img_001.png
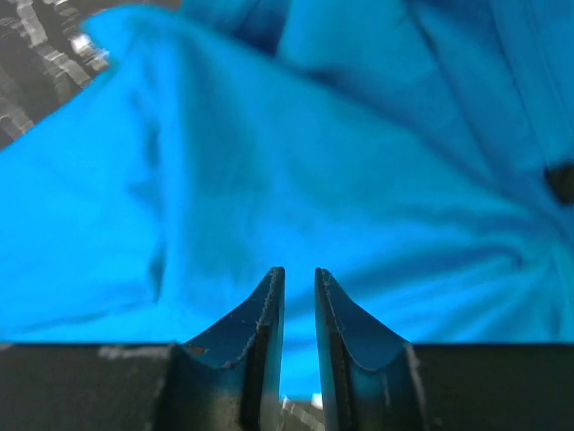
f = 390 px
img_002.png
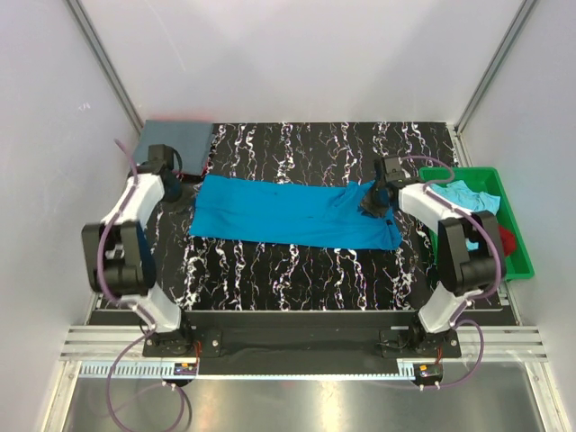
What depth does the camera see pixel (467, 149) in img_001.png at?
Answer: That's 0.145 metres.
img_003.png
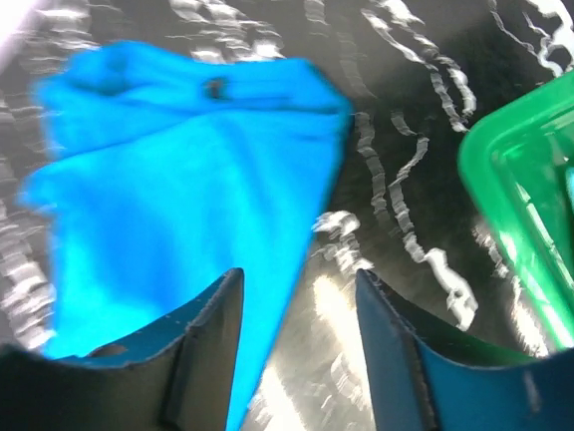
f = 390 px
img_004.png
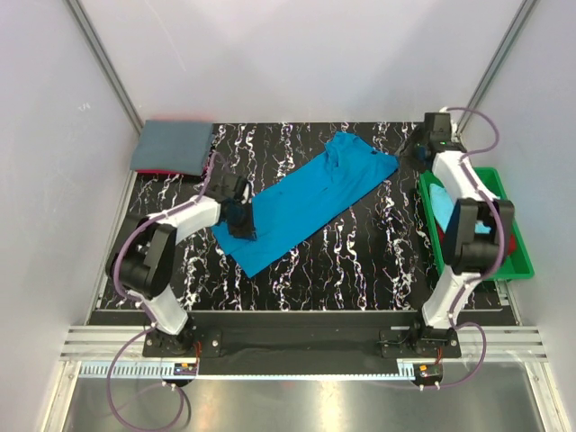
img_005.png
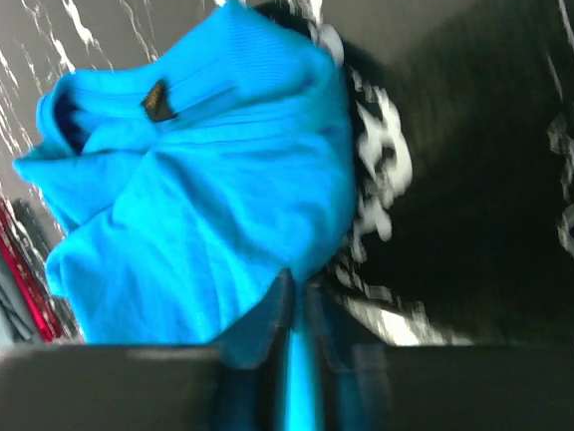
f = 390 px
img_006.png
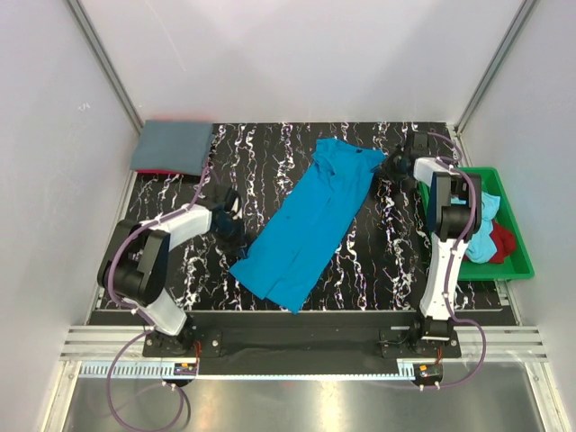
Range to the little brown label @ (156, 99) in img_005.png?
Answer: It's about 0.163 metres away.
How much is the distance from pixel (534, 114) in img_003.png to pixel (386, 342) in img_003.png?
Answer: Close to 0.129 metres.
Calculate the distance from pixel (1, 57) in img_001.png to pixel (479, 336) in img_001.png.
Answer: About 0.294 metres.
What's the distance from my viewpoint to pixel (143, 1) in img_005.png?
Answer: About 0.163 metres.
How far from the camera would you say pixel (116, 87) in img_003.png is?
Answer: It's roughly 0.319 metres from the lens.
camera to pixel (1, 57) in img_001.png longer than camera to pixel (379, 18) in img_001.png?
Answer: yes
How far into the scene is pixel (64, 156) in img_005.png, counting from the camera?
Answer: Roughly 0.223 metres from the viewpoint.
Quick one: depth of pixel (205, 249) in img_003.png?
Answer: About 0.300 metres from the camera.
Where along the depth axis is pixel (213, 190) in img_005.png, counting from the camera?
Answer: It's 0.149 metres away.
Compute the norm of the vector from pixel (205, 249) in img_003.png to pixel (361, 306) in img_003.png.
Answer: It's about 0.186 metres.
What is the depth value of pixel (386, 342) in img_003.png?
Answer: I'd estimate 0.095 metres.
